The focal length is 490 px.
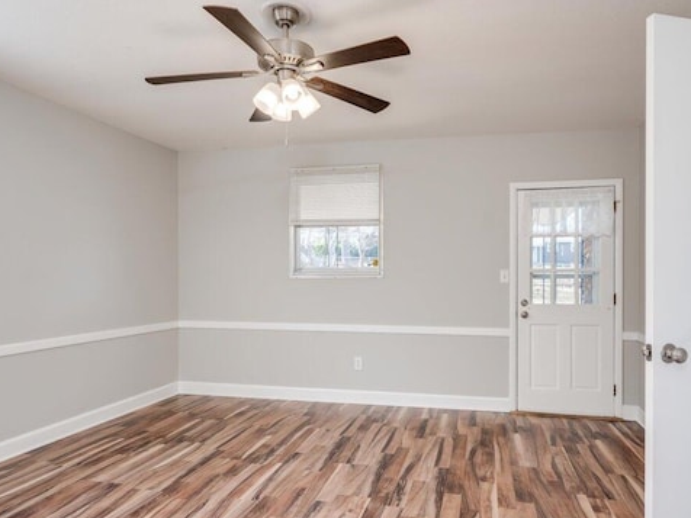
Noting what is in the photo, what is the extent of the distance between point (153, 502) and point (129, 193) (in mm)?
2774

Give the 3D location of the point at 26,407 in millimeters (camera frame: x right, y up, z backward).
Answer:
(-2191, -1023, -3359)

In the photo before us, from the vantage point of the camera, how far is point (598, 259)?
13.7 ft

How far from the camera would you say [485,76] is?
3069 millimetres

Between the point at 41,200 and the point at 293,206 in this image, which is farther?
the point at 293,206

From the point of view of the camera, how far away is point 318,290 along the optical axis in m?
4.71

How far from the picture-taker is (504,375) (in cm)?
426

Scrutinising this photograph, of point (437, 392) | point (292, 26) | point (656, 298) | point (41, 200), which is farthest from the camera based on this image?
point (437, 392)

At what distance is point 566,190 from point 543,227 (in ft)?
1.21

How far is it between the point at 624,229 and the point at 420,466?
105 inches

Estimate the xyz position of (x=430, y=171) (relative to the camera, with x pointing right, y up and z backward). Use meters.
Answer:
(0.79, 0.80, -4.50)

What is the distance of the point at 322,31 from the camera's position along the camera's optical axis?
250cm

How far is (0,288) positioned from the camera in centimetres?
321

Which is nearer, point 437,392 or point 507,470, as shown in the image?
point 507,470

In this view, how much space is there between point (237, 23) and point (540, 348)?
3592 millimetres

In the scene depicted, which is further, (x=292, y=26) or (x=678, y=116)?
(x=292, y=26)

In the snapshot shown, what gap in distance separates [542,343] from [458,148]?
6.23 ft

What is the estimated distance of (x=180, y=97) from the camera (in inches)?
138

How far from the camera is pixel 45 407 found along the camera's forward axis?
3498mm

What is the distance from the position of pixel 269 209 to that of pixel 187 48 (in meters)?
2.23

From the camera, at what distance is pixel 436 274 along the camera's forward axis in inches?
175

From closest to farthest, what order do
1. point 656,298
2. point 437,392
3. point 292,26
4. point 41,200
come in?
point 656,298, point 292,26, point 41,200, point 437,392

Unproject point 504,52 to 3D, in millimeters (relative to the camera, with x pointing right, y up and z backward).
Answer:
(893, 1152, -2744)
